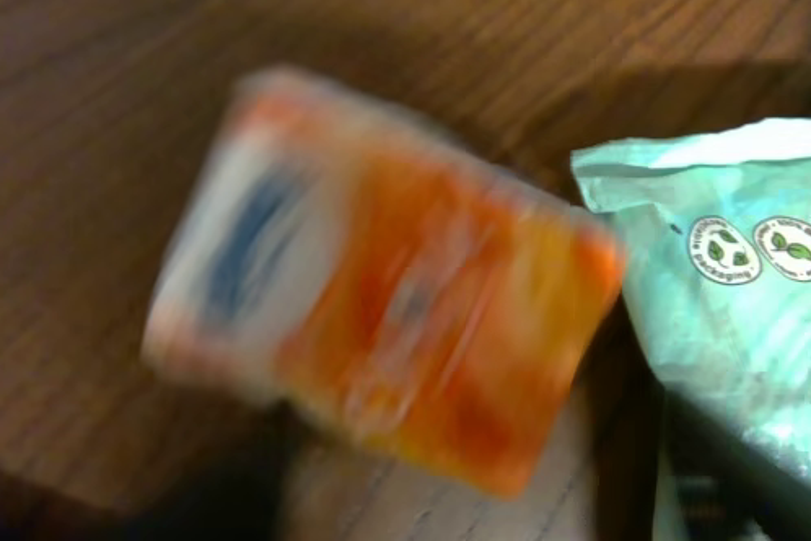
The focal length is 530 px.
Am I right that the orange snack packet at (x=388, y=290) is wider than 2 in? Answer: Yep.
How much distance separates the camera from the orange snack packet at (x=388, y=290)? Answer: It's 3.6 in away.
